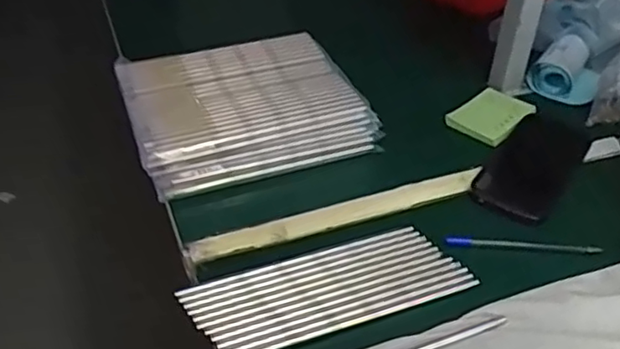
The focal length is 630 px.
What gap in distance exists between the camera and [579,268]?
0.57m

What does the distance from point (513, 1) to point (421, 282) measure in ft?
1.21

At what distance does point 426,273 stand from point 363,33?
0.80m

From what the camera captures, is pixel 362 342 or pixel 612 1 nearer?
pixel 362 342

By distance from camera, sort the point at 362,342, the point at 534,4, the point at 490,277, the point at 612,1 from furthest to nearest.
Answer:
the point at 612,1, the point at 534,4, the point at 490,277, the point at 362,342

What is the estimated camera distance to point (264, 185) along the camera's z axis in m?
0.68

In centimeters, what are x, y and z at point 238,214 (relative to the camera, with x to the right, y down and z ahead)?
(-7.8, 4.4, 69.1)

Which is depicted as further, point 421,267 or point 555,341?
point 421,267

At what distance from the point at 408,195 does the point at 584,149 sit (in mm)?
220

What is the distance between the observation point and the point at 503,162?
0.71 m

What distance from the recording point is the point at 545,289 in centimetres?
54.8

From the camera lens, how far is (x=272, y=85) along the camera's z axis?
2.388ft

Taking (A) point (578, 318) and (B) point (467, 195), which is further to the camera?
(B) point (467, 195)

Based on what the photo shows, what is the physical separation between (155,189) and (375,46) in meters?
0.76

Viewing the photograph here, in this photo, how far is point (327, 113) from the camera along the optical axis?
697mm

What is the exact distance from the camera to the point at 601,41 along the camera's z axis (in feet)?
2.81

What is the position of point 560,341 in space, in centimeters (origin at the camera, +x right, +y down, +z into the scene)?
(20.1, 13.3, 50.6)

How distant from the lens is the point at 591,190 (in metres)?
0.66

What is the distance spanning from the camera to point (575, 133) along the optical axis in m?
0.73

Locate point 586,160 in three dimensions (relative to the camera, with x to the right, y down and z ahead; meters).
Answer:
(0.308, -0.015, 0.704)

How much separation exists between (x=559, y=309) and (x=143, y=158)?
0.41m

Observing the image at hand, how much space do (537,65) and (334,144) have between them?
30.5 cm

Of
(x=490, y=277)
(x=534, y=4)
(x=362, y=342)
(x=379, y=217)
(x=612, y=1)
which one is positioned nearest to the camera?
(x=362, y=342)
